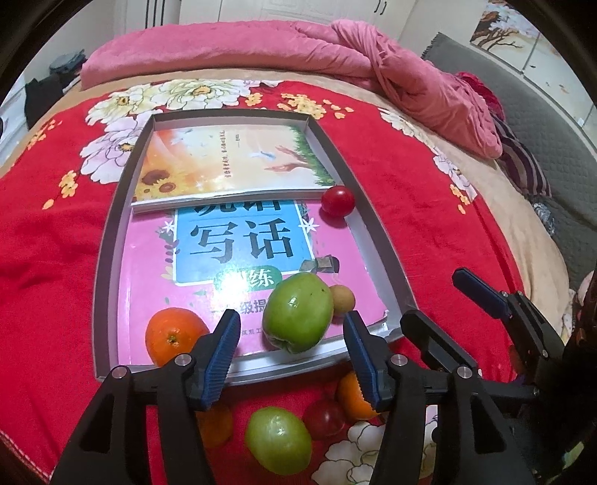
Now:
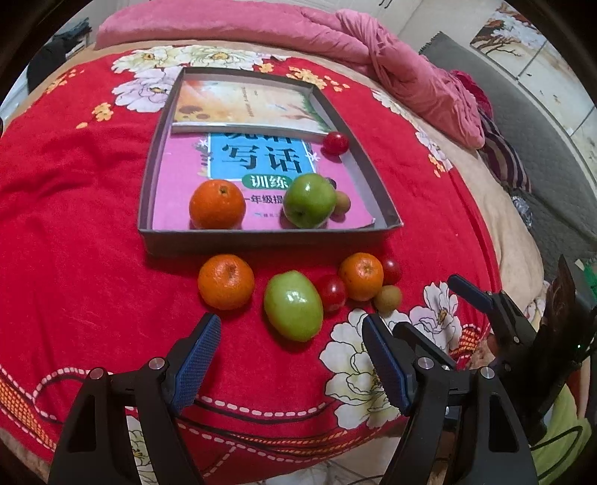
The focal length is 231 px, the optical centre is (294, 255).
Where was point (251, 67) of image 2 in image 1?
[235, 101]
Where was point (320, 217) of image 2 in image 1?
[309, 344]
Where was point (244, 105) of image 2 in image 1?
[221, 160]
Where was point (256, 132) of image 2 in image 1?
[234, 201]
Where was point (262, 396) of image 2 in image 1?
out of view
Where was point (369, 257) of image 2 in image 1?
hidden
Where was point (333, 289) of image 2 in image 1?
[327, 418]
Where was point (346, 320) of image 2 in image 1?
[344, 438]
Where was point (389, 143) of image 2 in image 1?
[405, 180]
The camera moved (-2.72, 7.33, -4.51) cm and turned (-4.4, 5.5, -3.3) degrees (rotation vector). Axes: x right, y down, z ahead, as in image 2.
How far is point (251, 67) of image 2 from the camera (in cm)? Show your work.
Same point in image 1: (235, 101)
Lens distortion: too large to triangulate
Depth by eye ≈ 32.2 cm
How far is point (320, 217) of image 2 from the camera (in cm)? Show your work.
Same point in image 1: (309, 344)
Lens distortion: small
With the camera's turn undone = (309, 344) rotated by (4.4, -5.5, 3.3) degrees = (282, 324)
Shift in y = 324 − 217 = 107 px
Pixels from centre = 324 − 255 = 69 px
Depth = (focal length × move down − pixels from centre × move ahead) ÷ shift = (231 × 7.33 − 69 × (-4.51)) ÷ 107 = (1693.23 − (-311.19)) ÷ 107 = 2004.42 ÷ 107 = 18.7 cm
